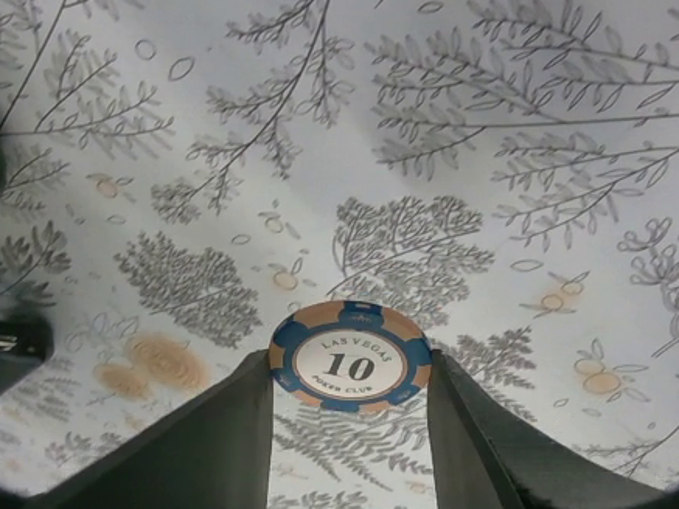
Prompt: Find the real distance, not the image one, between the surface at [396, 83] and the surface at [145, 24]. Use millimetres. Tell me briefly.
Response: 74 millimetres

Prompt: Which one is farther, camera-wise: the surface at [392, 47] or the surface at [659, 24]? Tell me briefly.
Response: The surface at [392, 47], by depth.

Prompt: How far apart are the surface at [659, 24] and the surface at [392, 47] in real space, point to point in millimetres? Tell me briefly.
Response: Around 63 millimetres.

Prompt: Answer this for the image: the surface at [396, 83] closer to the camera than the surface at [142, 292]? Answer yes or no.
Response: Yes.

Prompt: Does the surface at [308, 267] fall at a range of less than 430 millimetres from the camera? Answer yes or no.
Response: Yes.

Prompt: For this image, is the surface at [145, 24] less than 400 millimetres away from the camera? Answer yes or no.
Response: Yes.

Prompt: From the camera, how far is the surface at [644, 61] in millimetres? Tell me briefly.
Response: Approximately 144 millimetres.

